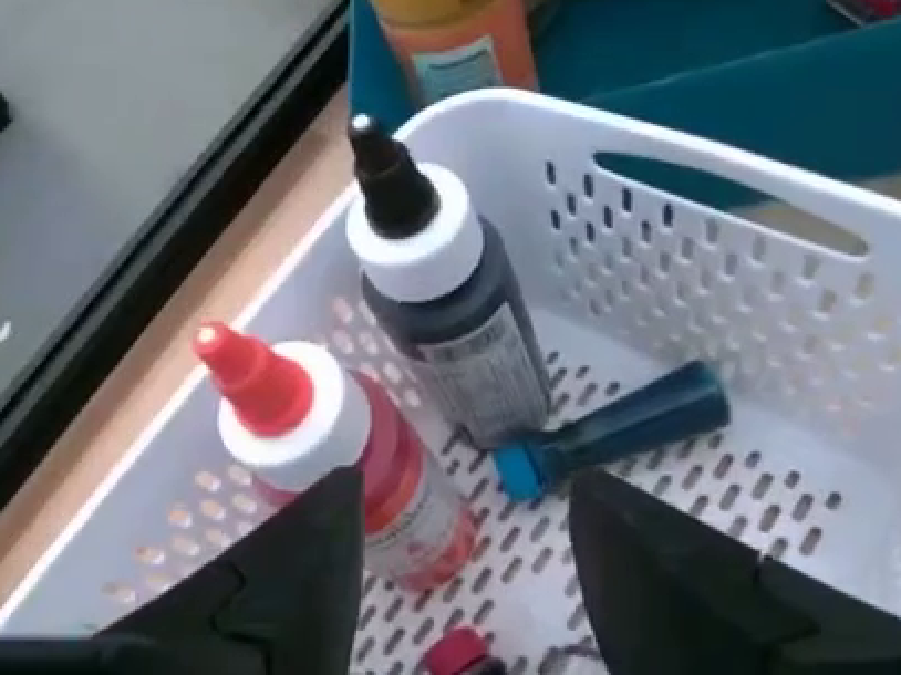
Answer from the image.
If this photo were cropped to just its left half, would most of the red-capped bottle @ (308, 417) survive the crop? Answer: Yes.
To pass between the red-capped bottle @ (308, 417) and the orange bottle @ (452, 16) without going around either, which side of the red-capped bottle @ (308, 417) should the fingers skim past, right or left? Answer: Right.
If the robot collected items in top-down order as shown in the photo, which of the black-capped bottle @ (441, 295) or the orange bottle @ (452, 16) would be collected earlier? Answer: The orange bottle.
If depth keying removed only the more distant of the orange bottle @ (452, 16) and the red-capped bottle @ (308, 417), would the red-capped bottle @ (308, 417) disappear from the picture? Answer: No.
